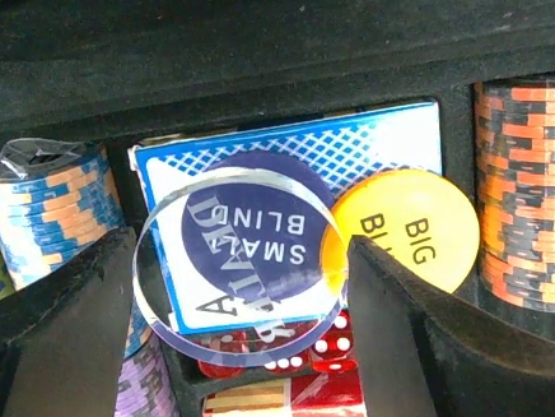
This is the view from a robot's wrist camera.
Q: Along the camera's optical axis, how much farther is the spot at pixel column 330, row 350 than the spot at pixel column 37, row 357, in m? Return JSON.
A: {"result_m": 0.117}
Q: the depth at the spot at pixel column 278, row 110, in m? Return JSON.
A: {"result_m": 0.145}
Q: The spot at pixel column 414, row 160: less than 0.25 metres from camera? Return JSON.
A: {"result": true}
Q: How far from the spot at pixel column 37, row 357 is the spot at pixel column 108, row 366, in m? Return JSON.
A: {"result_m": 0.041}
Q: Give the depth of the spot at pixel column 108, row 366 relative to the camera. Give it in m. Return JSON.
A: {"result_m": 0.116}
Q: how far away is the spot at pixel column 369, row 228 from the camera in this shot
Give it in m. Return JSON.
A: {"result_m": 0.163}
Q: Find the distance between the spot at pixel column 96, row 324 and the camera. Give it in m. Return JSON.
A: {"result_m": 0.106}
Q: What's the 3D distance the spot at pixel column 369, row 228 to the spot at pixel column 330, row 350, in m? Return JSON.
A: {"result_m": 0.053}
